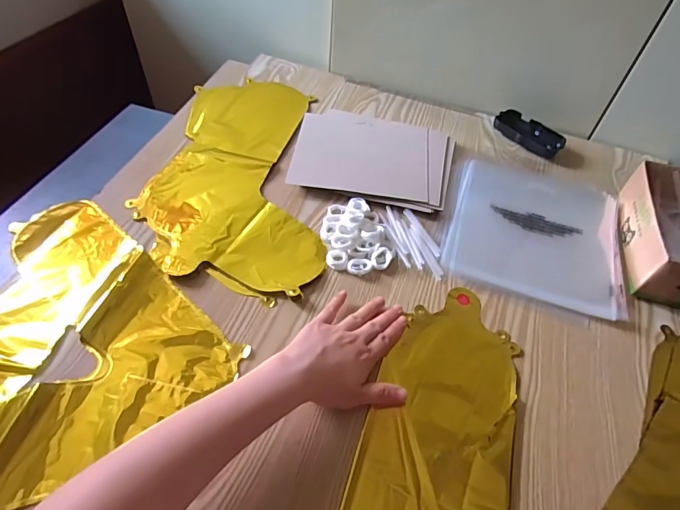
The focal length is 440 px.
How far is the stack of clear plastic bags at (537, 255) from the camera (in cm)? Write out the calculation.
Opposite edges: (442, 245), (626, 294)
Real size: about 25.0 cm
Apparent size = sqrt((626 - 442)^2 + (294 - 245)^2) = 190 px
Distance from the camera = focal length * real size / apparent size = 440 * 25.0 / 190 = 57.9 cm
